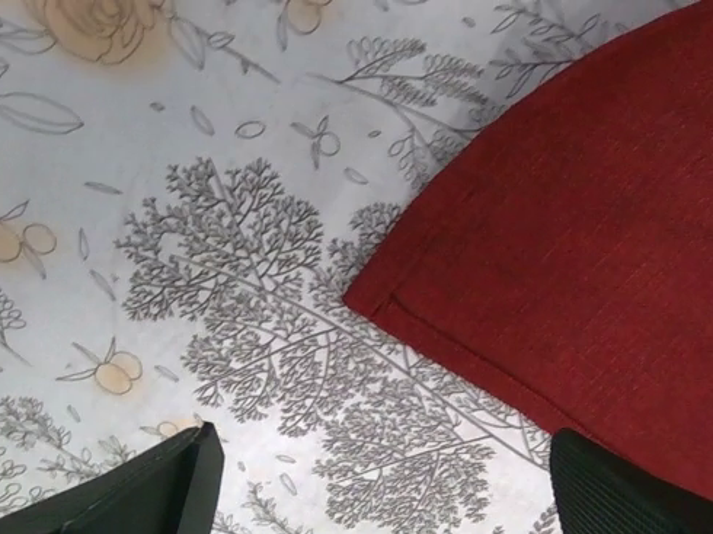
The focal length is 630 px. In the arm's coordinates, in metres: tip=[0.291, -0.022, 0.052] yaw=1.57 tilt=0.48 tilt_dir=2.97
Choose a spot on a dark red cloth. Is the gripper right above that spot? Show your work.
Dark red cloth: at (693, 261)
Going straight down, the gripper lands at: (370, 363)
Gap right in the image ≈ 0.094 m
Gap up in the image ≈ 0.031 m
Image right, in the arm's axes = (cos(yaw), sin(yaw)) = (cos(1.57), sin(1.57)) = (0.001, 1.000)
Image up, in the arm's axes = (-sin(yaw), cos(yaw)) = (-1.000, 0.001)
Move = gap right × image right + gap up × image up = 0.094 × (0.001, 1.000) + 0.031 × (-1.000, 0.001) = (-0.031, 0.094) m
New position = tip + move = (0.291, -0.022) + (-0.031, 0.094) = (0.260, 0.072) m
Distance to move = √((-0.031)² + 0.094²) = 0.099 m
Lined up (within 0.02 m)? 0.099 ≥ 0.02, so no
